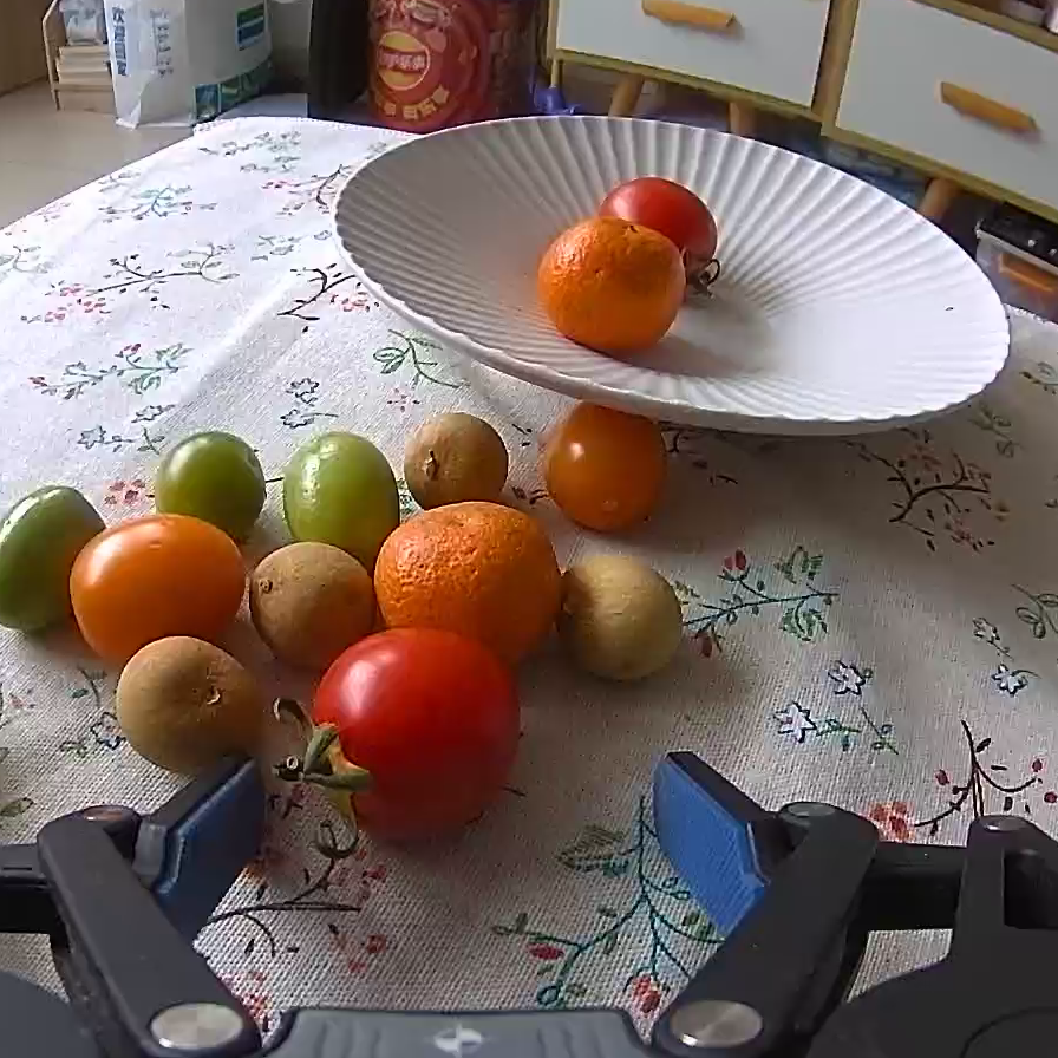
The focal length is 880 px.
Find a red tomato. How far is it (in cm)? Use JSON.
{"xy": [419, 726], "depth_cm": 13.1}
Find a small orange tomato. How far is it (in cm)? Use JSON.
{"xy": [605, 464], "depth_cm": 19.1}
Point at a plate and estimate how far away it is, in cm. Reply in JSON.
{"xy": [391, 234], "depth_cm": 23.7}
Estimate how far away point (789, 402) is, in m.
0.197
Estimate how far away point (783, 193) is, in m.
0.283
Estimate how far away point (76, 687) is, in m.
0.166
